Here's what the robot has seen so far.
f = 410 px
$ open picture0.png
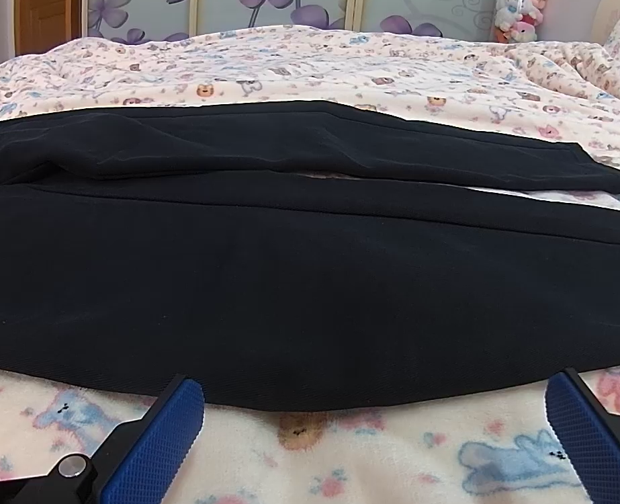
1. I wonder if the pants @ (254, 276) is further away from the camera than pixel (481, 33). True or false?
false
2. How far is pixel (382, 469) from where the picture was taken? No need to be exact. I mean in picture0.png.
11 centimeters
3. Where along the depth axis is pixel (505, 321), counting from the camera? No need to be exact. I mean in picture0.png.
16 centimeters
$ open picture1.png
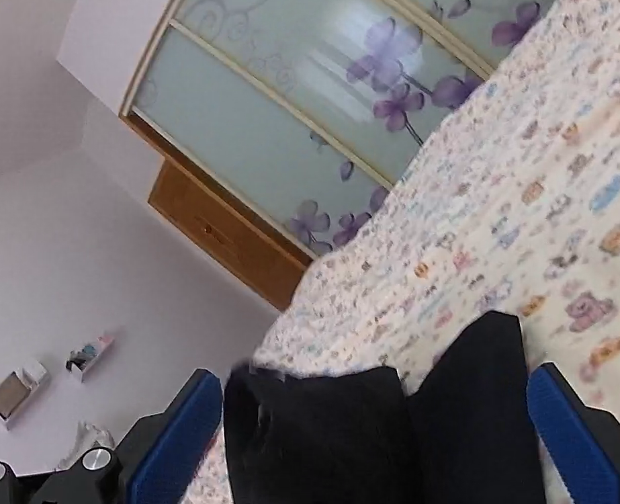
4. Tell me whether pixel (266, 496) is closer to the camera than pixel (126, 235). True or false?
true
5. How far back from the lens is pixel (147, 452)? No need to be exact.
8 centimeters
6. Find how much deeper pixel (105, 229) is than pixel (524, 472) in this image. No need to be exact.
313 centimeters
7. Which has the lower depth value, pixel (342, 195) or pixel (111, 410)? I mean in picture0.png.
pixel (111, 410)
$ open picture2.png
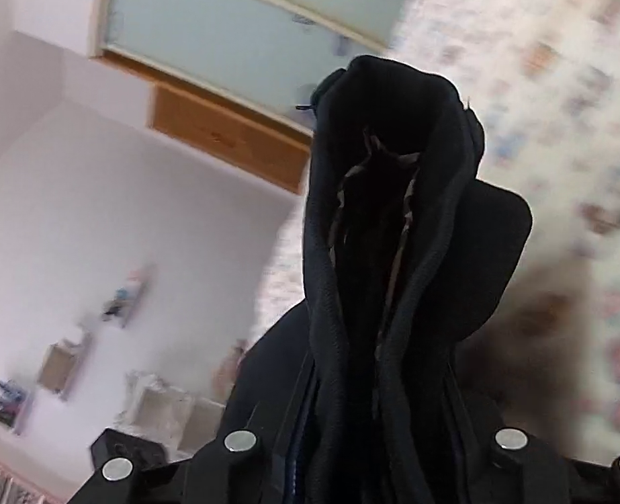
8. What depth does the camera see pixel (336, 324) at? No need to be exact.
9 centimeters
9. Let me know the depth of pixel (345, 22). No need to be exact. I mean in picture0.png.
191 centimeters
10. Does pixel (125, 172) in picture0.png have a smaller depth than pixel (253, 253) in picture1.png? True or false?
true
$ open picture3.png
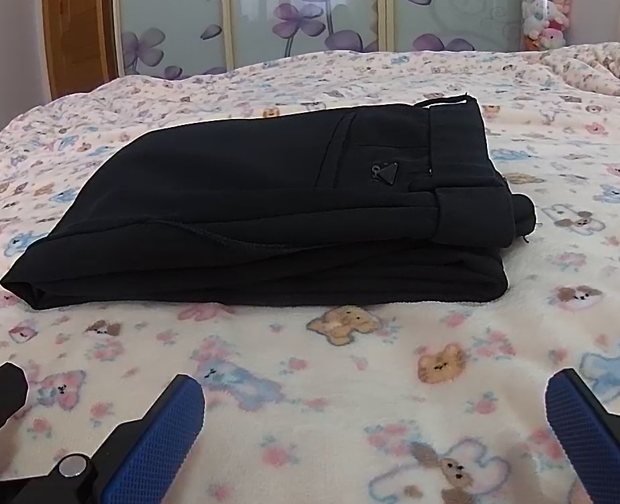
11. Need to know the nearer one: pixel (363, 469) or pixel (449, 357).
pixel (363, 469)
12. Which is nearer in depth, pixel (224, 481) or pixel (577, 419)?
pixel (577, 419)
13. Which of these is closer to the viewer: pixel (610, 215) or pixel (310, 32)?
pixel (610, 215)
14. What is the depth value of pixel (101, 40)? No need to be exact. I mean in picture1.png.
245 centimeters
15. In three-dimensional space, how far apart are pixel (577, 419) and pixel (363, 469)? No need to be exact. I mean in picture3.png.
6 centimeters
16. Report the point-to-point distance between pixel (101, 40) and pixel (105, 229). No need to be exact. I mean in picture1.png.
158 centimeters
